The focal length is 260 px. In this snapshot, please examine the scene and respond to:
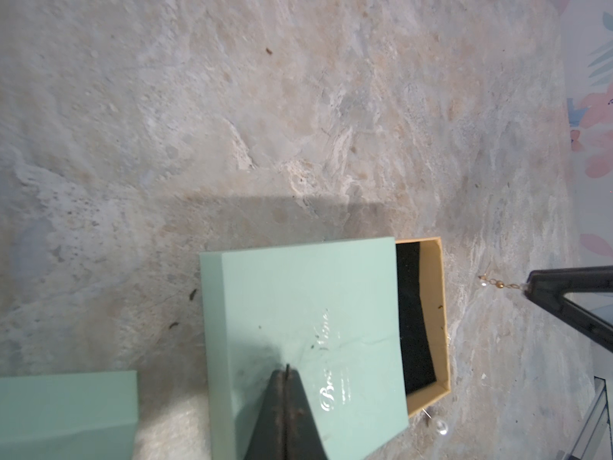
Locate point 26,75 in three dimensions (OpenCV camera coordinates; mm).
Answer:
(-99, -51, 84)

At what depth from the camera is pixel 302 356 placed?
4.03 inches

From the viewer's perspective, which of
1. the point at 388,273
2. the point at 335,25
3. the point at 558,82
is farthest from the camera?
the point at 558,82

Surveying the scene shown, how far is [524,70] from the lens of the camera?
0.37 metres

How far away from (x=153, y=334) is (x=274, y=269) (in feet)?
0.19

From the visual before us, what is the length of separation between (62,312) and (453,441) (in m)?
0.29

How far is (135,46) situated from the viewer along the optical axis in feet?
0.34

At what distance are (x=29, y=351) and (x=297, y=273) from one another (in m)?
0.10

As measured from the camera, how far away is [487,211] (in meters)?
0.29

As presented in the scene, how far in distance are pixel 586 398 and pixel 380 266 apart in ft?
1.86

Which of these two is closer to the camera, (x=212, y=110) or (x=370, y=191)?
(x=212, y=110)

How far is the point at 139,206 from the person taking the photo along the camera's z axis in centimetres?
10.1

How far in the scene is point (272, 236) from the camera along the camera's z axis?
137 millimetres

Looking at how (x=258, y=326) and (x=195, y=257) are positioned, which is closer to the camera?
(x=258, y=326)

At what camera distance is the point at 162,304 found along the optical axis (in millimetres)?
104

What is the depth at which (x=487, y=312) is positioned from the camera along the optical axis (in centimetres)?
27.3

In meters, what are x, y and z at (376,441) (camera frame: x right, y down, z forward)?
(0.032, 0.093, 0.123)

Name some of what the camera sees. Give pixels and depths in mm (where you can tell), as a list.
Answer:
- gold-chained pearl earring (498, 283)
- mint-green box sleeve (301, 310): 103 mm
